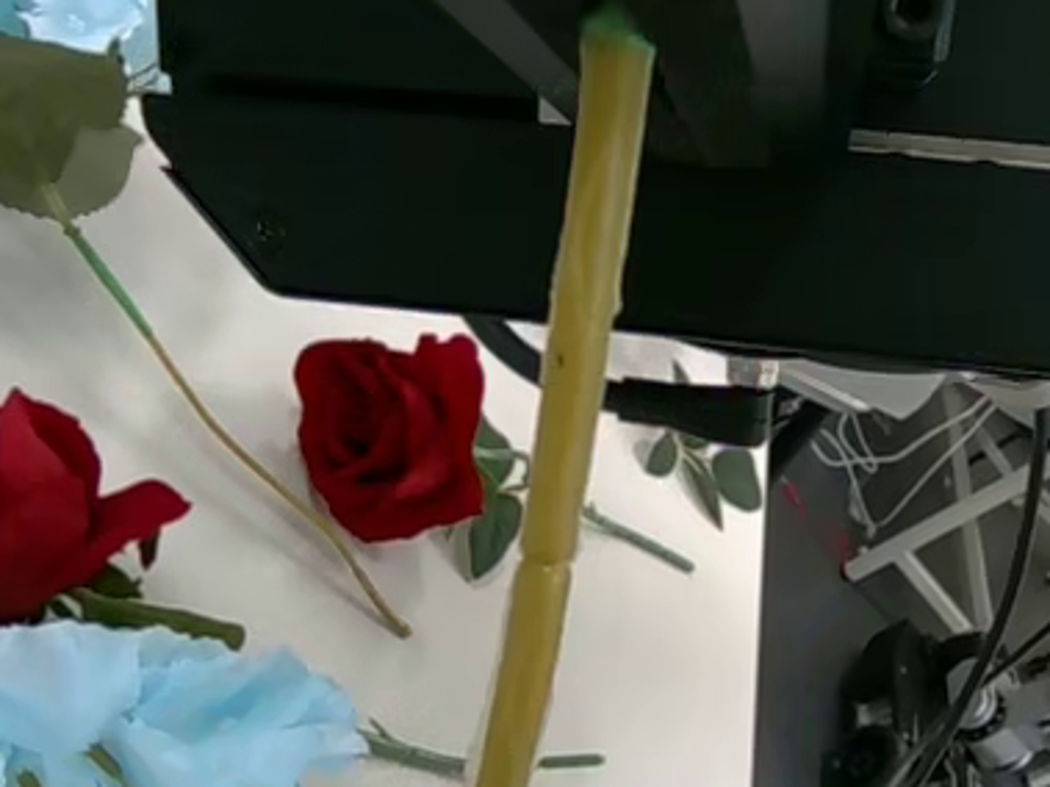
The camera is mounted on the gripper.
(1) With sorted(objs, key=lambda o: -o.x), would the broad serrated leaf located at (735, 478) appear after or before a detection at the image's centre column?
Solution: Before.
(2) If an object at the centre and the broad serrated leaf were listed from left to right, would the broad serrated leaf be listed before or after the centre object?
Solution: After.
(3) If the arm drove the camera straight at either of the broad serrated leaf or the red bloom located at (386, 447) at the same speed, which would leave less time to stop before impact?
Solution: The red bloom.
